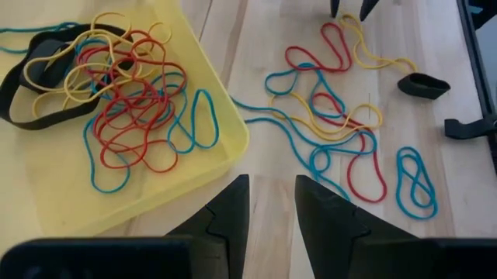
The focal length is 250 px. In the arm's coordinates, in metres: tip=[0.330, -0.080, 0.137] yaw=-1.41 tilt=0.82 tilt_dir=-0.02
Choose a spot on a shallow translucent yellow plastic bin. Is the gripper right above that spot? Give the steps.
Shallow translucent yellow plastic bin: pixel (52, 205)
Where the gripper would land: (235, 225)
Gap right in the image ≈ -0.153 m
Gap up in the image ≈ 0.012 m
Image right, in the arm's axes = (cos(yaw), sin(yaw)) = (cos(-1.41), sin(-1.41)) = (0.160, -0.987)
Image up, in the arm's axes = (-sin(yaw), cos(yaw)) = (0.987, 0.160)
Move = gap right × image right + gap up × image up = -0.153 × (0.160, -0.987) + 0.012 × (0.987, 0.160) = (-0.013, 0.153) m
New position = tip + move = (0.330, -0.080) + (-0.013, 0.153) = (0.317, 0.073) m
Length of the move = √((-0.013)² + 0.153²) = 0.154 m
Lined up (within 0.02 m)? 0.154 ≥ 0.02, so no
